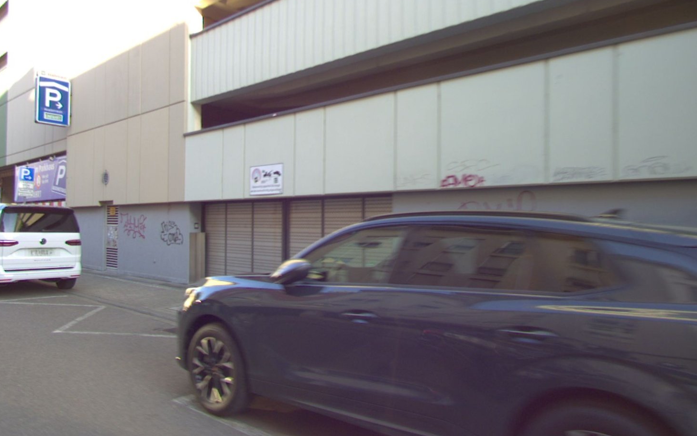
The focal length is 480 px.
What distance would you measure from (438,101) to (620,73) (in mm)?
2299

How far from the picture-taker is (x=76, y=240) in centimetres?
1017

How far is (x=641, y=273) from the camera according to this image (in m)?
2.25

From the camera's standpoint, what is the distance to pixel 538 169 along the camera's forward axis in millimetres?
6337

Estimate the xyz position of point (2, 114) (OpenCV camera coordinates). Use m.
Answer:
(-15.96, -4.65, 20.75)

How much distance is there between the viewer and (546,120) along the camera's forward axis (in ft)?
20.6

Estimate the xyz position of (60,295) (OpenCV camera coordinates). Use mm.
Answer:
(-6408, 1678, 10168)

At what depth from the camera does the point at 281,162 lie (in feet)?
30.3

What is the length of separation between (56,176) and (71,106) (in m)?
2.85

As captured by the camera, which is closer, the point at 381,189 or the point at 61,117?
the point at 381,189

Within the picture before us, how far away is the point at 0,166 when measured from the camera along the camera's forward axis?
20782mm

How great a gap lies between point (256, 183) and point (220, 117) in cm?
803

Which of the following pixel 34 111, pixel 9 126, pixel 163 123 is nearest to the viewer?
pixel 163 123

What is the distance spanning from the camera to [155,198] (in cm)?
1211

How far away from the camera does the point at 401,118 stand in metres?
7.56

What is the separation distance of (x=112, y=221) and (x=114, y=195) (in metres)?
0.97

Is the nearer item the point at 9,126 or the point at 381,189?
the point at 381,189

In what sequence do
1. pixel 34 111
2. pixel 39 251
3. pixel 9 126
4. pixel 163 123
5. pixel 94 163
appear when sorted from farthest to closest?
pixel 9 126
pixel 34 111
pixel 94 163
pixel 163 123
pixel 39 251

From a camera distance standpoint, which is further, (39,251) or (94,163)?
(94,163)

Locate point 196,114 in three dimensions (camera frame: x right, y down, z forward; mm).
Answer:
(-3808, -2524, 11622)

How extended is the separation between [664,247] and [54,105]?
17547 mm

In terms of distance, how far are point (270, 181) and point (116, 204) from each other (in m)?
6.60

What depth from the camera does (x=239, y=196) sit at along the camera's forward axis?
996cm
